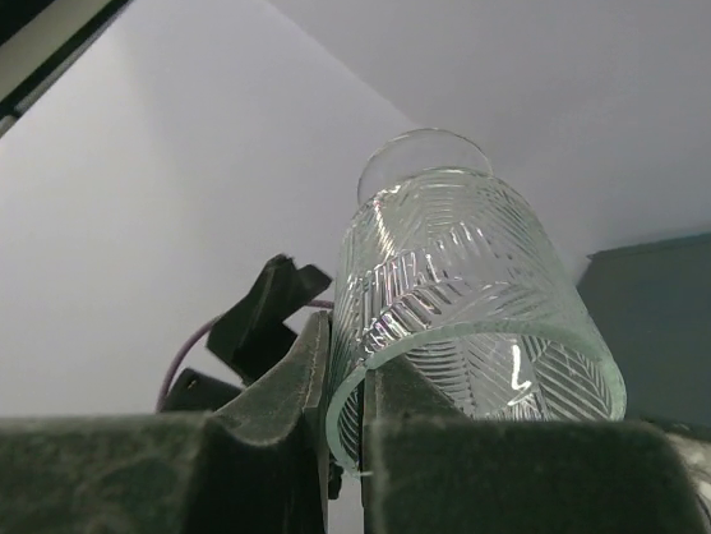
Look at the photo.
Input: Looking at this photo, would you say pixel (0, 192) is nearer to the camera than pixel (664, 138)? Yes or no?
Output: no
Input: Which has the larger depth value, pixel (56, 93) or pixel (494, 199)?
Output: The more distant is pixel (56, 93).
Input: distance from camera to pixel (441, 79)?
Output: Close to 790 mm.
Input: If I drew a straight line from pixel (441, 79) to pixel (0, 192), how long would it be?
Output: approx 684 mm
